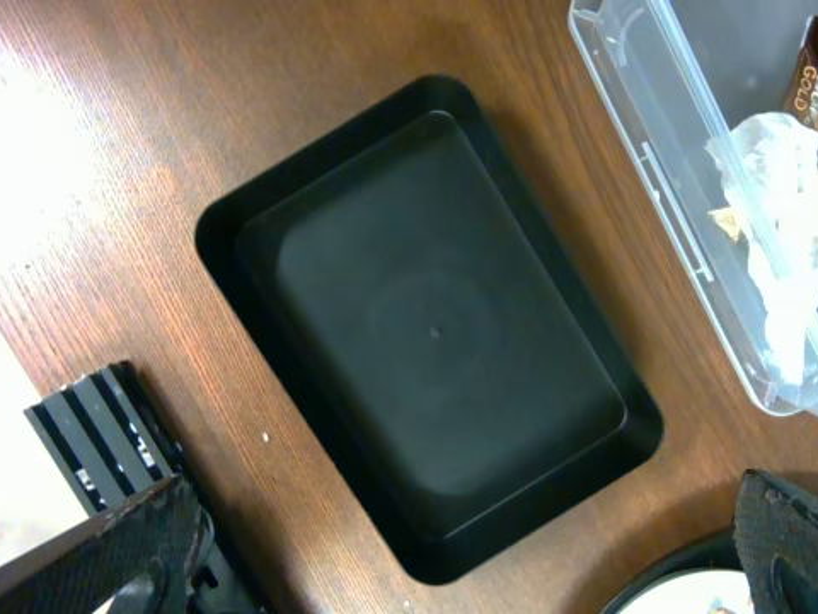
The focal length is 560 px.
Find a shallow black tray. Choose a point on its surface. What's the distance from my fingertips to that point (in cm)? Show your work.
Where the fingertips would meet: at (466, 504), depth ≈ 9.5 cm
Shallow black tray: at (380, 253), depth ≈ 36.2 cm
Ahead = object depth - fingertip depth = 36.2 - 9.5 = 26.7 cm
Right of the fingertips ≈ -5.8 cm
Down from the fingertips ≈ -7.0 cm
Total distance = √(ahead² + right² + down²) = √(26.7² + (-5.8)² + (-7.0)²) = 28.2 cm
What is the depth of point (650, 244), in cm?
37.6
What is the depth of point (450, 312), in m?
0.37
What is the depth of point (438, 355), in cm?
36.9
